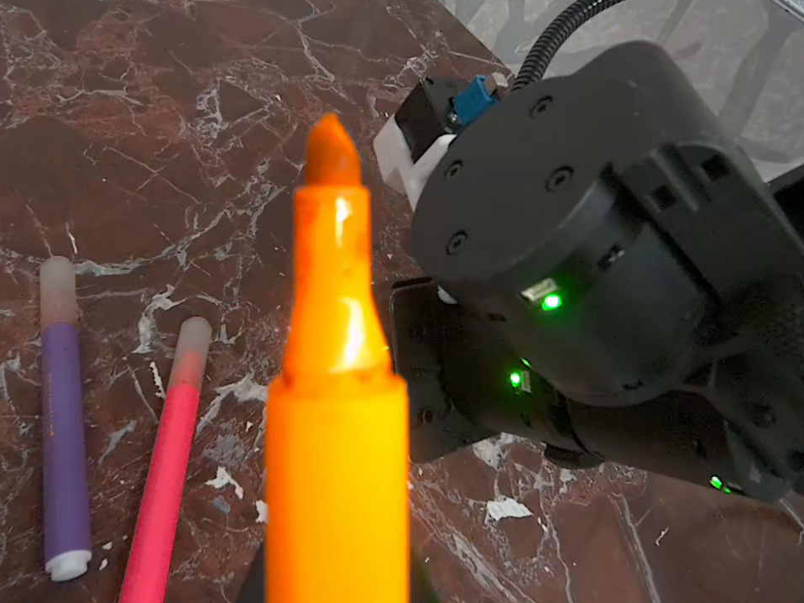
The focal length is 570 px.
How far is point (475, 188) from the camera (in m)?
0.142
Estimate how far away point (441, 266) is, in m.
0.136
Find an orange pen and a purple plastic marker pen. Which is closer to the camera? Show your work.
Orange pen: pixel (335, 413), depth ~ 5.7 cm
Purple plastic marker pen: pixel (66, 504), depth ~ 21.4 cm
Depths: 5.7 < 21.4
Closer: orange pen
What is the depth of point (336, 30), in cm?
56.0
